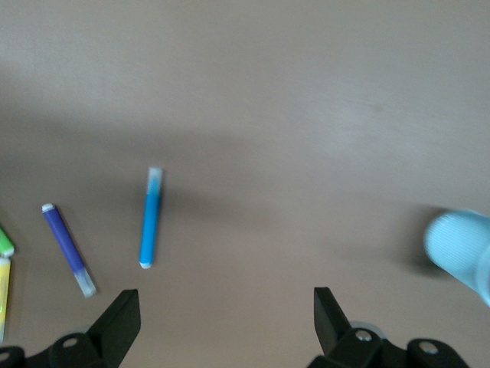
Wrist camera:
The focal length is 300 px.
Test item: indicate whether the blue marker near (151, 202) is located left or right of the gripper.
left
Is it an upward or downward move in the gripper's image to point at the blue marker near (151, 202)?
up
How far does the hand have to reach forward to get level with the blue marker near (151, 202)? Use centimetres.
21.2
